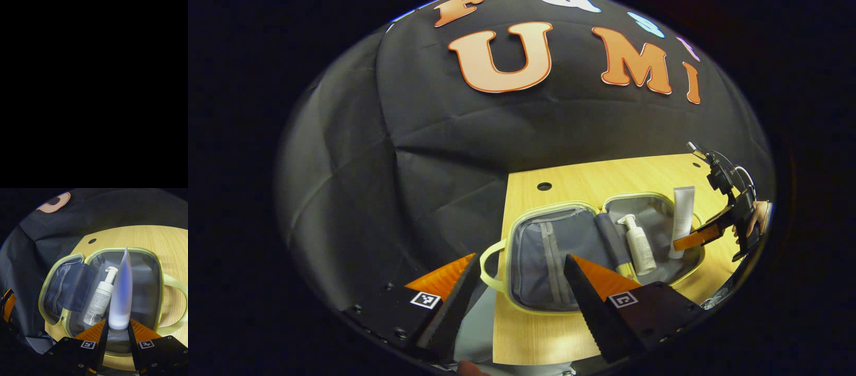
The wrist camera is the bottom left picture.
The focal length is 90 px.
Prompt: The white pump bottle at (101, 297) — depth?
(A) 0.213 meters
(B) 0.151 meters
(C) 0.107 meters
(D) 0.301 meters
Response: A

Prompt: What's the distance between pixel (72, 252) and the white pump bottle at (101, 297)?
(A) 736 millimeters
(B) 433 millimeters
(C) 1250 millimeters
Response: B

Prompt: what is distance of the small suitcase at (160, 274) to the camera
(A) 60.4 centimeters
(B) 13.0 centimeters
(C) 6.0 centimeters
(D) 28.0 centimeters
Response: B

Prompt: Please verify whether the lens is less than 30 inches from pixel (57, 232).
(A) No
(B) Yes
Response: B

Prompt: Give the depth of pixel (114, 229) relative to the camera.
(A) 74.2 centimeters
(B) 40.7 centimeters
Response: B

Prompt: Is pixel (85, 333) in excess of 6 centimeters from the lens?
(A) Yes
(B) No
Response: A

